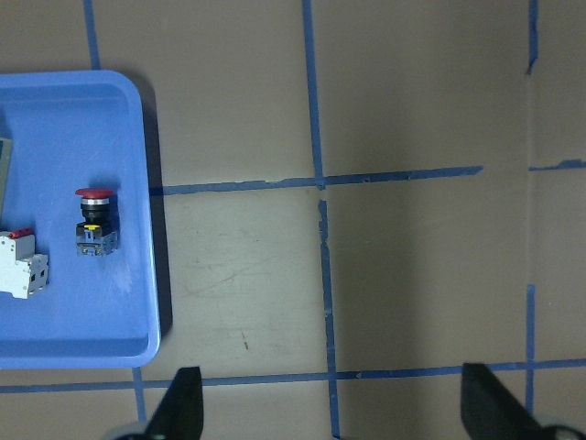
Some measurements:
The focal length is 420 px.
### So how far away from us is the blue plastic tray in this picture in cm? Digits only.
48.1

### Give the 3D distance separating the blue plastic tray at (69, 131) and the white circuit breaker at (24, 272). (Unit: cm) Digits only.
16.6

